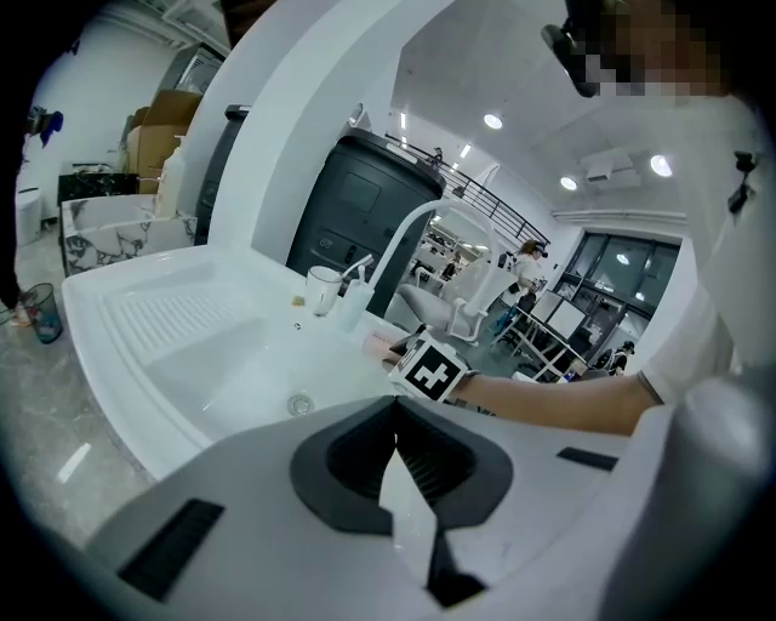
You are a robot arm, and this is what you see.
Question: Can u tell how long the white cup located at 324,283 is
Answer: about 0.11 m

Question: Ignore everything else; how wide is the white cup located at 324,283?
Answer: about 0.07 m

